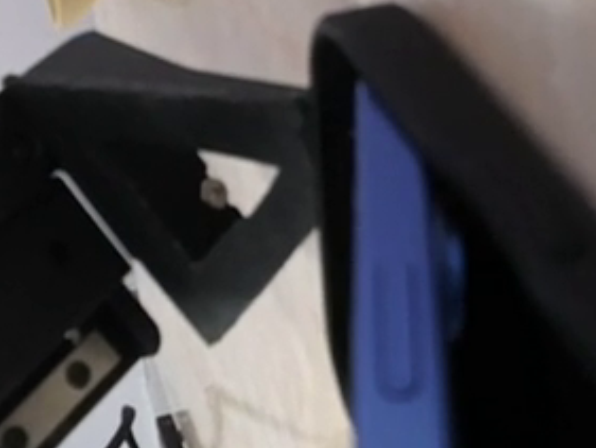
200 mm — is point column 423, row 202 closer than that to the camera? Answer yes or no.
Yes
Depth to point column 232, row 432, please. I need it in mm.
414
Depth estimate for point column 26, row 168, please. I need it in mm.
216
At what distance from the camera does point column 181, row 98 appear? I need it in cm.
17.9
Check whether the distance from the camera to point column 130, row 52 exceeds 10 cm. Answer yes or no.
Yes
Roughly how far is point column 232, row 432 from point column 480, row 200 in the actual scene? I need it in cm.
32.3
